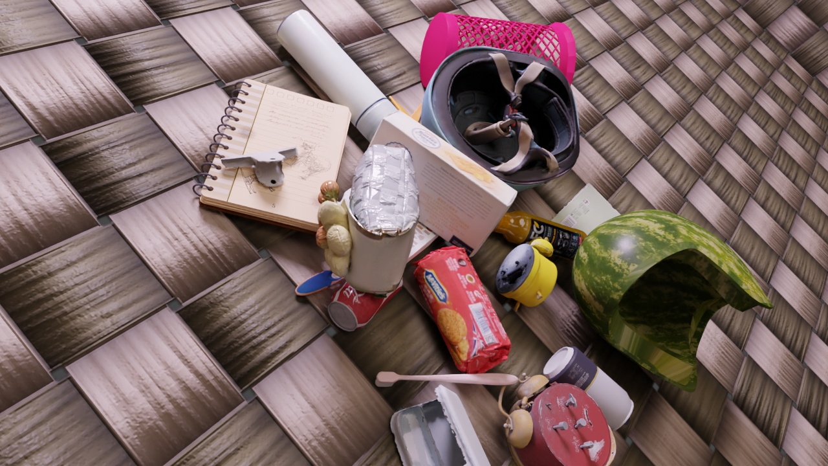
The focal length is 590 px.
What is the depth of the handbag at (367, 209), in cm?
70.9
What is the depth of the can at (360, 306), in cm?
73.0
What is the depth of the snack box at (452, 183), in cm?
83.0
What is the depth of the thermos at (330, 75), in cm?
90.9
